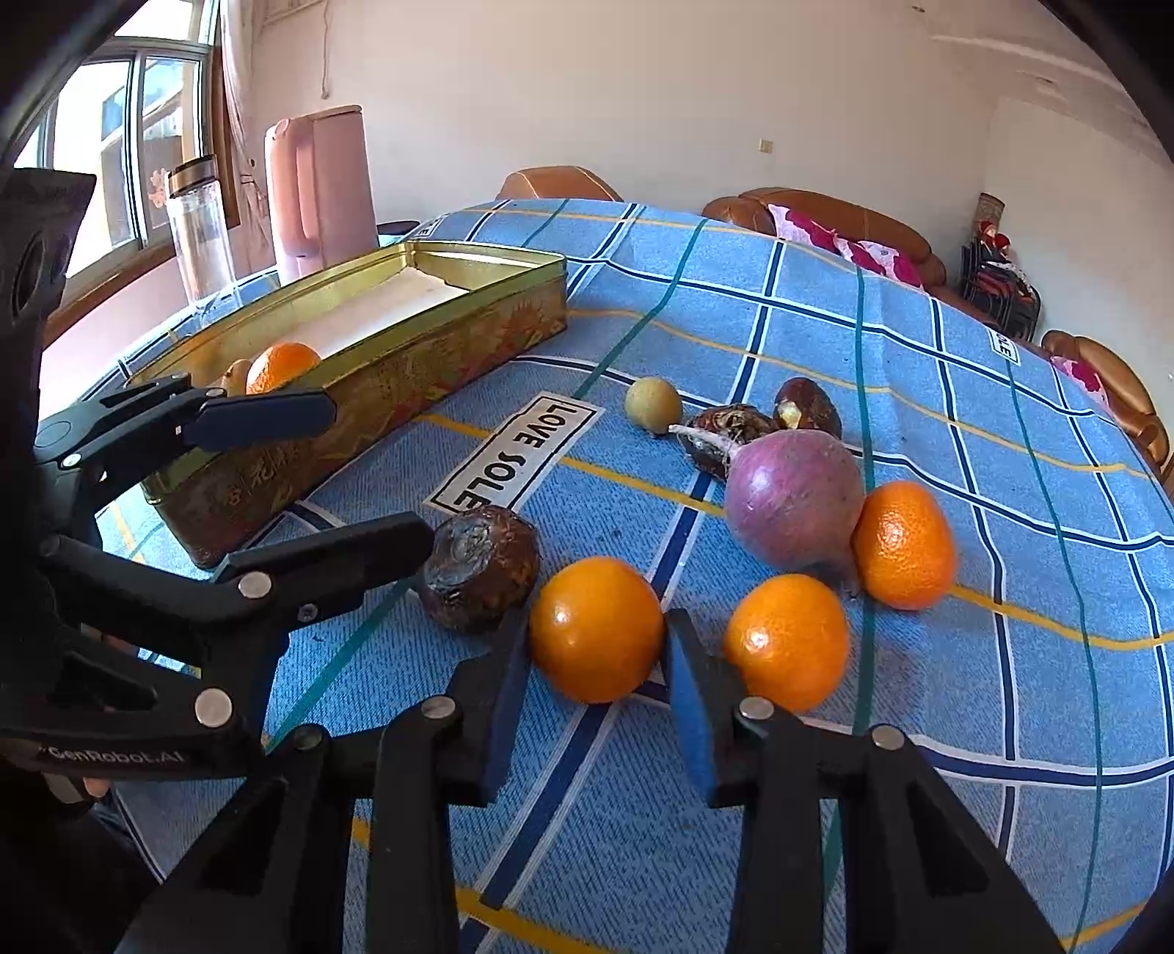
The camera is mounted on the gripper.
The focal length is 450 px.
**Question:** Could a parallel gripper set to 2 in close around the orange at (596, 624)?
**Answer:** Yes.

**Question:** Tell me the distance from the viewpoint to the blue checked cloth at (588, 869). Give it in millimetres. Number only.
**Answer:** 84

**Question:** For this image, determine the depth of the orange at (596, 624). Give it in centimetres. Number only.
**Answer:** 10.3

